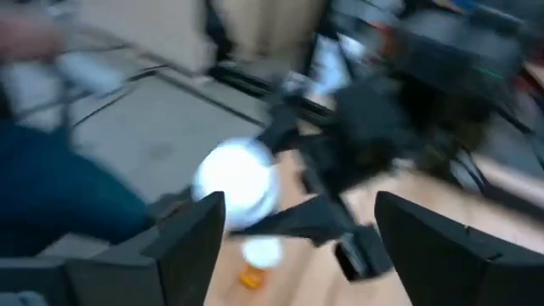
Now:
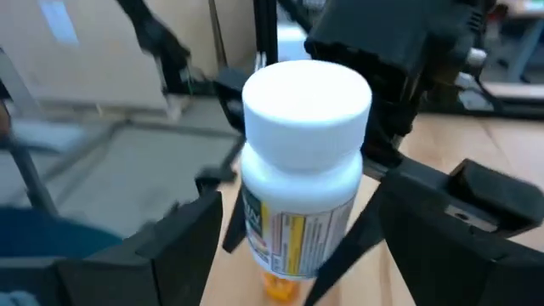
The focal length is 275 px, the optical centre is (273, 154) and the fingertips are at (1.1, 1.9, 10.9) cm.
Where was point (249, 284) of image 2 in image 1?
[226, 267]
